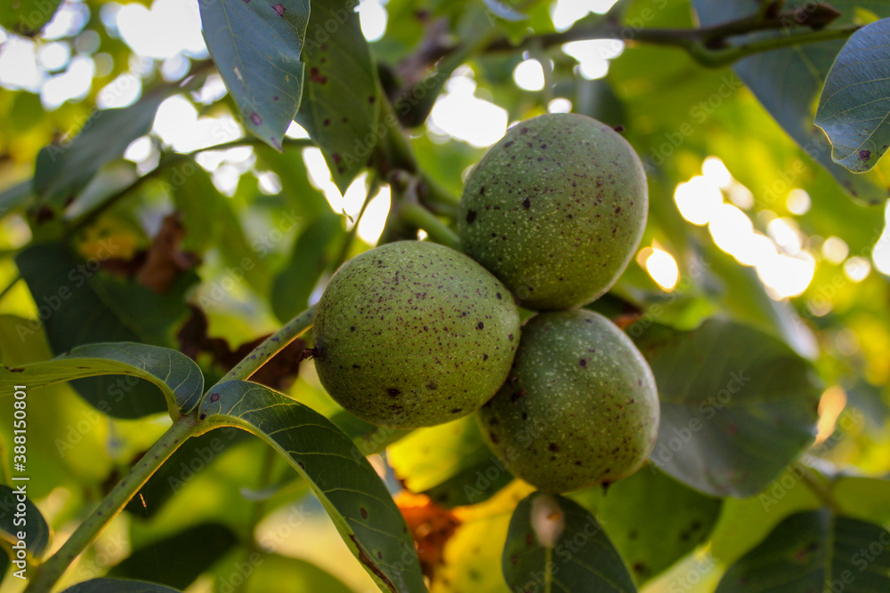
Give the 3D distance separating pixel (411, 496) and pixel (889, 93). Give it in mm. Format: JSON
Answer: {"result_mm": 171}
How far are the green leaf at (729, 404) and pixel (871, 185) from each other, in mm? Format: JSON
Answer: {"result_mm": 78}
From where this photo was taken, how far away is the green walnut at (414, 335), in mm? Format: JSON
Answer: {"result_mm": 195}
Does the green leaf at (729, 404) fall at a range of less than 600 mm from the camera? Format: JSON
Answer: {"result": true}
I want to know how far pixel (415, 407) is from the camera. Give it in mm. Format: JSON
Answer: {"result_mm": 199}
